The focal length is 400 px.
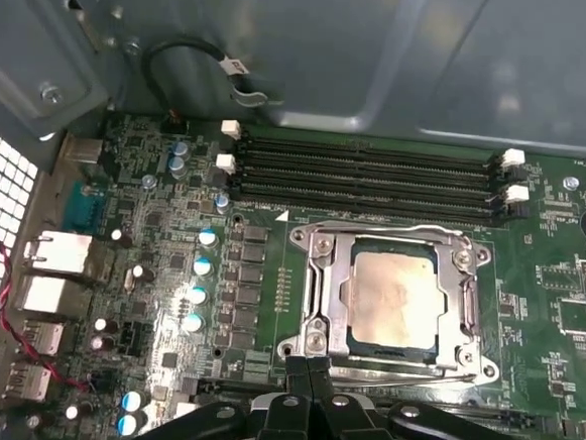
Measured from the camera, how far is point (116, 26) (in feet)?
0.53

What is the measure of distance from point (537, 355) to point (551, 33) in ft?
0.46

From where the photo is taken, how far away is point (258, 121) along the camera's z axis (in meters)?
0.22

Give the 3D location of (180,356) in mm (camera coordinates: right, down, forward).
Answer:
(-52, 63, 182)

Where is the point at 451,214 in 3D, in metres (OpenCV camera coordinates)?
(0.082, -0.003, 0.209)

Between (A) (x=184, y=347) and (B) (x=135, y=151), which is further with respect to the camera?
(B) (x=135, y=151)

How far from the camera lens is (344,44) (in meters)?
0.17

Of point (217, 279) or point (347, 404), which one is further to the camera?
point (217, 279)

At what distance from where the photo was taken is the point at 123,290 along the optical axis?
19.1 centimetres

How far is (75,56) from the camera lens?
0.15 m

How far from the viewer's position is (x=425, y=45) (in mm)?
164

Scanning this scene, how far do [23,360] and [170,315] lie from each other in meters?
0.06

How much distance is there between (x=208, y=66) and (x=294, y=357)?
135mm

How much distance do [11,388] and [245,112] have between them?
16.7 centimetres

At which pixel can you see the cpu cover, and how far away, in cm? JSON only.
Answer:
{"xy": [396, 299], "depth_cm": 18.8}

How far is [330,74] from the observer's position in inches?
7.45

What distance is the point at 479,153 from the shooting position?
0.730 feet

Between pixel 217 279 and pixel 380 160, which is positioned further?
pixel 380 160

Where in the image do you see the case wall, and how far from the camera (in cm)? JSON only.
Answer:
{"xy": [385, 55], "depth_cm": 17.2}
